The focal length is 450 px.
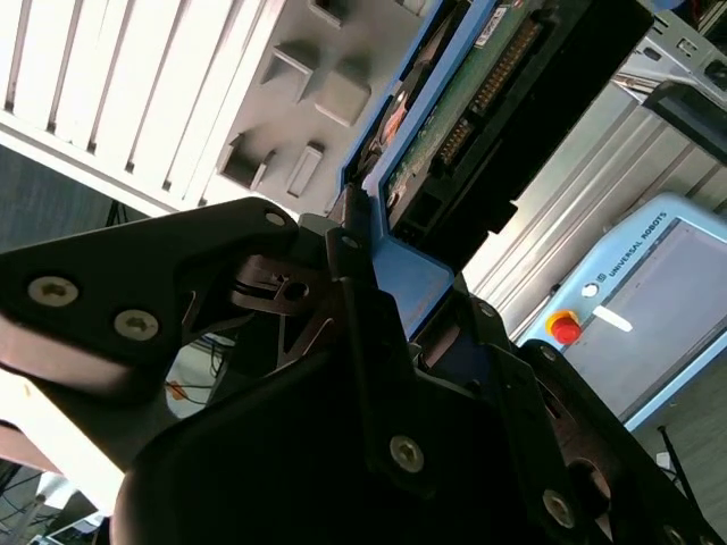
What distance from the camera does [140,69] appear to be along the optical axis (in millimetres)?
413

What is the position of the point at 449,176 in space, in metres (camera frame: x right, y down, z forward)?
(0.024, -0.026, 0.125)

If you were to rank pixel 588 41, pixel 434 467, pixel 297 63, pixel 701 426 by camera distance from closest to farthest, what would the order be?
pixel 434 467 < pixel 588 41 < pixel 297 63 < pixel 701 426

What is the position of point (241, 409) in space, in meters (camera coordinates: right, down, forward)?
(-0.018, 0.021, 0.067)

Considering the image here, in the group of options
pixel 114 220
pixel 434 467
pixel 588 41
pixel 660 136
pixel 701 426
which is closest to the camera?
pixel 434 467

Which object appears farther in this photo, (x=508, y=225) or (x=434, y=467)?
(x=508, y=225)

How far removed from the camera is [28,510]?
6.246ft

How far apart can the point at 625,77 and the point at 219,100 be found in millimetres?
355

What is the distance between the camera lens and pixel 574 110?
0.371 ft

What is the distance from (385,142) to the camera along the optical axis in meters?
0.191

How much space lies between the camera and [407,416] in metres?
0.072

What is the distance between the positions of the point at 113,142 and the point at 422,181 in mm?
431

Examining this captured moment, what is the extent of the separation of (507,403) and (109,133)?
0.480 metres

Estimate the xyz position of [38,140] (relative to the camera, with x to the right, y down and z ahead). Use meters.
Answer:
(-0.325, -0.130, 0.445)

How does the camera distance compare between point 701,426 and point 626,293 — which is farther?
point 701,426

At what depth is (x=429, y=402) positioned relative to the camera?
0.278ft

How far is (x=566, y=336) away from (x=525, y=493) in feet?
1.506

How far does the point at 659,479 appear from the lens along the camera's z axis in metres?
0.094

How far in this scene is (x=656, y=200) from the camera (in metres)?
0.432

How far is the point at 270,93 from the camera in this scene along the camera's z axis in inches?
16.35

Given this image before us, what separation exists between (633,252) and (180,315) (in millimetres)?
491

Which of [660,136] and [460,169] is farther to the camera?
[660,136]

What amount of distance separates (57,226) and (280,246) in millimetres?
1592
